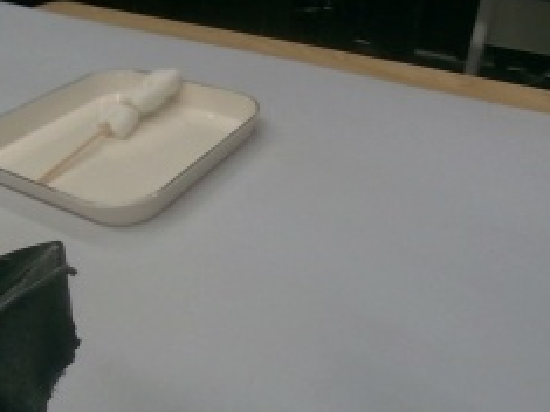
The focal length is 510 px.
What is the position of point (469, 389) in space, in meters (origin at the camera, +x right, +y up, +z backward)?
(0.074, -0.070, -0.191)

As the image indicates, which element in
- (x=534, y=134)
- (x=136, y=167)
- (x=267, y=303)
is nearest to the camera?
(x=267, y=303)

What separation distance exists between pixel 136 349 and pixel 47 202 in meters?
0.120

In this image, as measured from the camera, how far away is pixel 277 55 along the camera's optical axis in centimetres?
52.7

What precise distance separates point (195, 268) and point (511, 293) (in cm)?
14.8

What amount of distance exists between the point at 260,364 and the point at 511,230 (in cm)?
15.5

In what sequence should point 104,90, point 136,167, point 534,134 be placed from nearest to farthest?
point 136,167
point 534,134
point 104,90

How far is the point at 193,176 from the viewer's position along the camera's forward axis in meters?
0.292

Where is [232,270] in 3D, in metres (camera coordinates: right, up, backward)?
(-0.020, -0.031, -0.244)

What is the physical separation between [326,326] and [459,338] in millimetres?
56

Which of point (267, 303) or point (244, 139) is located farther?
point (244, 139)

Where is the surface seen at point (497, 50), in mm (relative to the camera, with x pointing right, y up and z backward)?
(725, 506, -1698)

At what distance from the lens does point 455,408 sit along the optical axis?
185 mm

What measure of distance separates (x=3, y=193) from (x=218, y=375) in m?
0.185

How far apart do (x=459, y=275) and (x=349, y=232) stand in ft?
0.191

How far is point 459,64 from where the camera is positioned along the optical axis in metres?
1.776

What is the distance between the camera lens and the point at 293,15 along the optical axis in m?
1.905

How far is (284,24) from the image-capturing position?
6.153ft

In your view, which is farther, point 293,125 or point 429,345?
point 293,125

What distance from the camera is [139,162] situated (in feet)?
1.048

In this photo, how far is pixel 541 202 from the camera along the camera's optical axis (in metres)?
0.289

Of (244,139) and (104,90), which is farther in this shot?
(104,90)

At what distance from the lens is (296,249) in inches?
10.10
